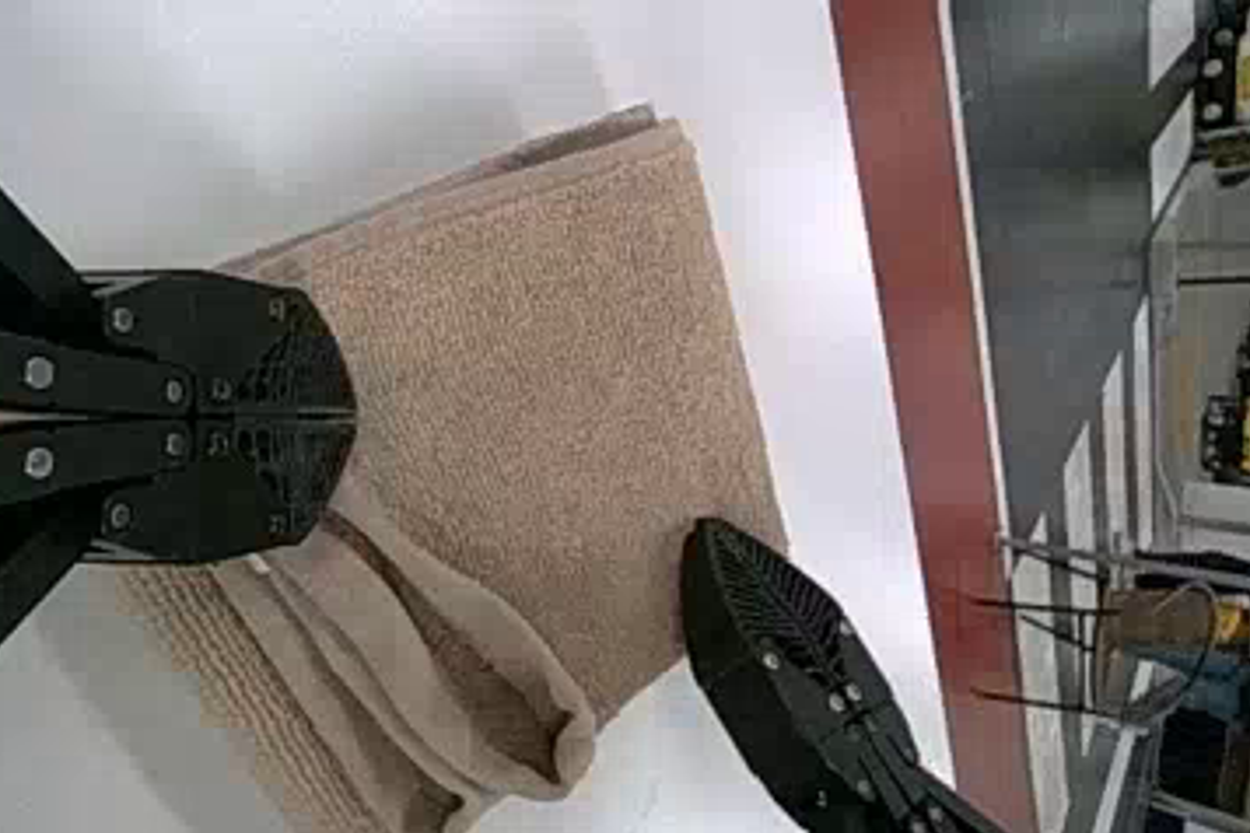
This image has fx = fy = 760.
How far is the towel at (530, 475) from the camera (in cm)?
22.6
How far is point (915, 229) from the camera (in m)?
2.508
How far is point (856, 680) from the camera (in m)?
0.243
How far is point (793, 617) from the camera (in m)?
0.249
